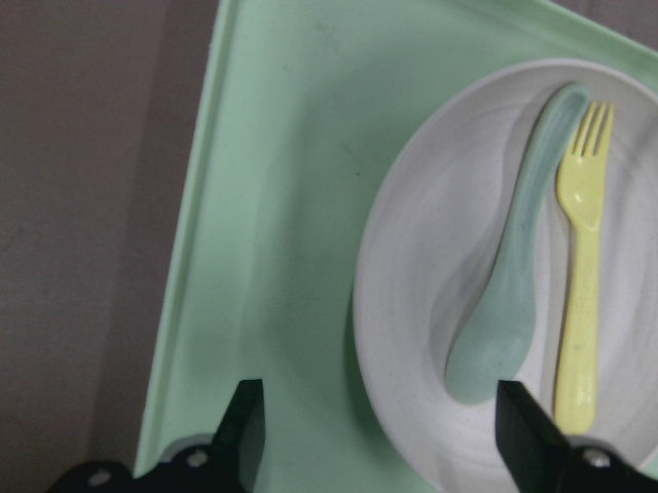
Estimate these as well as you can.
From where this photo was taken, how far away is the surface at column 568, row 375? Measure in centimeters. 24.4
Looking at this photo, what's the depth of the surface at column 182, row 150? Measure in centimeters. 19.1
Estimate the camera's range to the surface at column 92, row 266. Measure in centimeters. 18.4
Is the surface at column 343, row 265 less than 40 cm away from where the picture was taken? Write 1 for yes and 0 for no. 1
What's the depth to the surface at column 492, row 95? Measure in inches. 8.5
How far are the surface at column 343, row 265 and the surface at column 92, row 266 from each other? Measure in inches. 4.0
